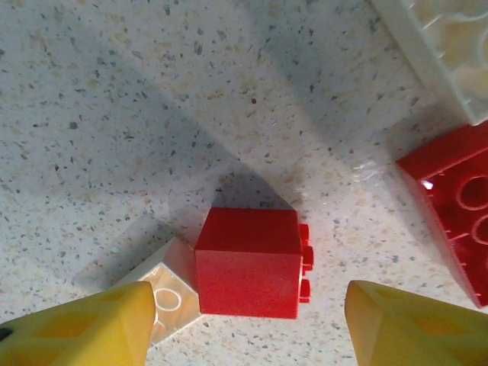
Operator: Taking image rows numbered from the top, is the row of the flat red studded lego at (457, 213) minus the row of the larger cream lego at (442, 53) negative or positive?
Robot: positive
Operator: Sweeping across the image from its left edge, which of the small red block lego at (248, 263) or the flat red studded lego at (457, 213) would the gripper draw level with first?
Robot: the small red block lego
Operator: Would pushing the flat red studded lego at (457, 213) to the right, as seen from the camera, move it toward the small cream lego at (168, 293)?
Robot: no
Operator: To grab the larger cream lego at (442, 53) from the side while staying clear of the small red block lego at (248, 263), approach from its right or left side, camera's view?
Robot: right
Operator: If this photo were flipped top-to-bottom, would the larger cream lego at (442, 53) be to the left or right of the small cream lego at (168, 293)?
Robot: right
